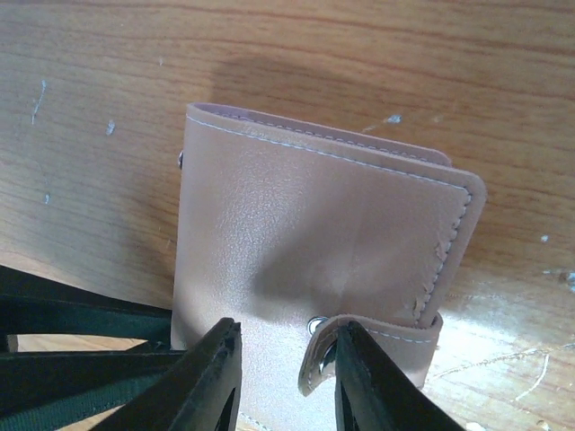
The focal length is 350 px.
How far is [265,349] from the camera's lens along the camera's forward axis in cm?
10.6

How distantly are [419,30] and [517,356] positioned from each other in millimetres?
92

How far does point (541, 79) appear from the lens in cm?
7.8

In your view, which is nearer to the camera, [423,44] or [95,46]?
[423,44]

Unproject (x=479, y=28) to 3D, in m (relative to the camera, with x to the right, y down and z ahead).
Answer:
(0.044, -0.042, 0.079)

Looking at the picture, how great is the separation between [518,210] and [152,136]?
0.375 feet

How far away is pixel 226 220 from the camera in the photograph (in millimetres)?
95

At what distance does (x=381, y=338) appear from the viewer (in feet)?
0.294

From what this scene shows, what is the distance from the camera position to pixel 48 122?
14.1 cm

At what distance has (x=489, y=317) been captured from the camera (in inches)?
3.82

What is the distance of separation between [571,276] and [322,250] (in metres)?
0.062

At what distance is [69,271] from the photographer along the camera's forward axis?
0.539 ft

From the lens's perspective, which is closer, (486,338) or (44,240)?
(486,338)

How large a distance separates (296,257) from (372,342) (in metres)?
0.028

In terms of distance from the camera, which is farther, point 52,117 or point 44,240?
point 44,240

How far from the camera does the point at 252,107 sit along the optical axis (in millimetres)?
106

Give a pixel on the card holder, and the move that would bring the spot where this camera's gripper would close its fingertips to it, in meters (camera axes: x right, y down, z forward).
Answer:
(305,242), offset (0.003, -0.025, -0.006)

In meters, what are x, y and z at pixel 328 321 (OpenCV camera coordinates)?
(0.011, 0.028, 0.092)
